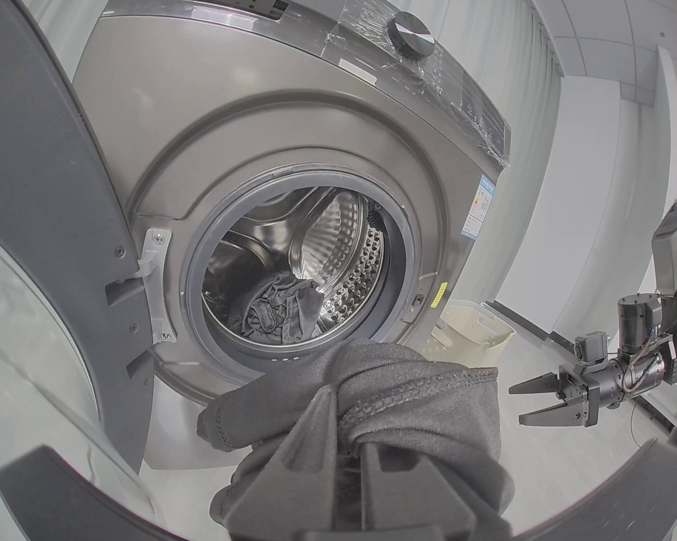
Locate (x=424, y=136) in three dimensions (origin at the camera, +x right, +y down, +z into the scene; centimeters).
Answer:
(10.4, -16.4, 23.5)

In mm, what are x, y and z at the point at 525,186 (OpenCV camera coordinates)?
(1636, -741, 1502)

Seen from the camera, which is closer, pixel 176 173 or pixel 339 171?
pixel 176 173

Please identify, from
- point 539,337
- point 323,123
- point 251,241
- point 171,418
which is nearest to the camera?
point 323,123

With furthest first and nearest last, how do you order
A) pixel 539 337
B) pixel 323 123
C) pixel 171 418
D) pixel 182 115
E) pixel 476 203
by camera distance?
pixel 539 337, pixel 476 203, pixel 171 418, pixel 323 123, pixel 182 115

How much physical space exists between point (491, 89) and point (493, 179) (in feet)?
3.911

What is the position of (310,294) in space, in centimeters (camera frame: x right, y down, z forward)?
(-5.9, 5.2, 47.4)

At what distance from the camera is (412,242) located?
311mm

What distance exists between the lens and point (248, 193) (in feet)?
0.617

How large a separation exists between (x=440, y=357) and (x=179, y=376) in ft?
2.198

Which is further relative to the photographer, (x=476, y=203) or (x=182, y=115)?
(x=476, y=203)

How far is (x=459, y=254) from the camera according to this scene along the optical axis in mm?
376

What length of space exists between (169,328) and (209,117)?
0.213 metres

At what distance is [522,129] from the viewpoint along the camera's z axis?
1173mm

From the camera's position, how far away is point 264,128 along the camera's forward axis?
17.1 cm

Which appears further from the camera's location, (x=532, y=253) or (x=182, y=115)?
(x=532, y=253)

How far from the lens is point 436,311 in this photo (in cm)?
42.2

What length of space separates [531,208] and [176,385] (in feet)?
8.999

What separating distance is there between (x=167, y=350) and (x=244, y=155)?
233mm

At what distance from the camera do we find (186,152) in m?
0.150

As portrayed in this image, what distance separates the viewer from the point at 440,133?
0.241m

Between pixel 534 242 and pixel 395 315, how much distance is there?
241.0 cm

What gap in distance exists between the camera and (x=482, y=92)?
0.814ft
